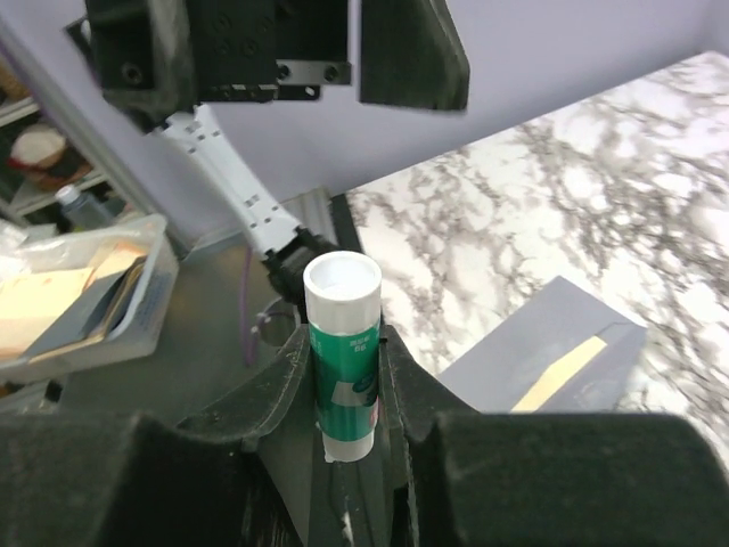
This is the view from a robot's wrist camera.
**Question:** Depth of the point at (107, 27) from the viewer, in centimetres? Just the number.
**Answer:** 13.8

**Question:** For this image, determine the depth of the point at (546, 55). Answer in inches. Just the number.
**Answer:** 30.7

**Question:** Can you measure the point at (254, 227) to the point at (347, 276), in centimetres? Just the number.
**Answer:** 45.3

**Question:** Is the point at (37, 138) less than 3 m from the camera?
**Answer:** Yes

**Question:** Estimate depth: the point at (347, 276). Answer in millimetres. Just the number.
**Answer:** 113

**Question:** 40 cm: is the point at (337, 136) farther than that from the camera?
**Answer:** Yes

